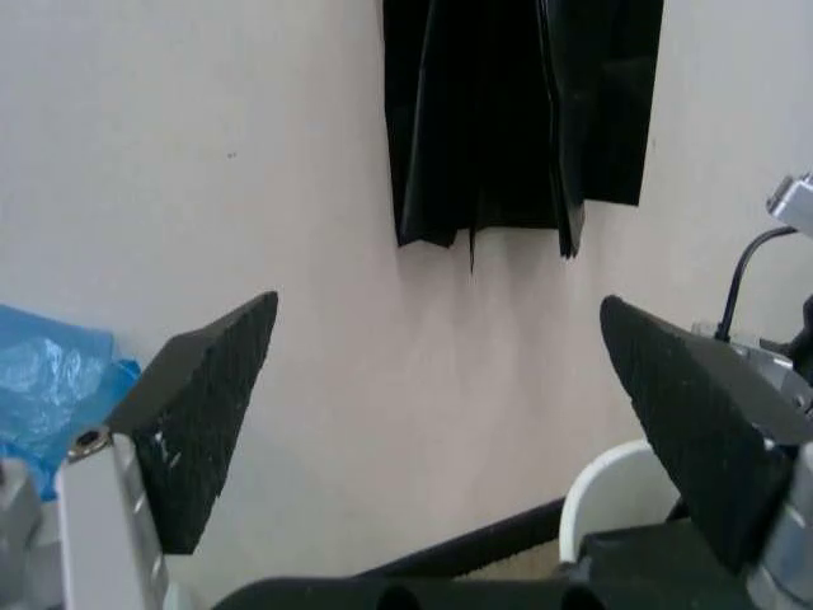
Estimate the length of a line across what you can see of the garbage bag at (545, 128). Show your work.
Actual span ≈ 27.8 cm
Opposite edges: (388, 128), (648, 128)
Span in pixels = 648 - 388 = 260 px
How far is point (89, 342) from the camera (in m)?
0.395
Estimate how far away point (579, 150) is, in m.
0.438
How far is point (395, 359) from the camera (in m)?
0.503
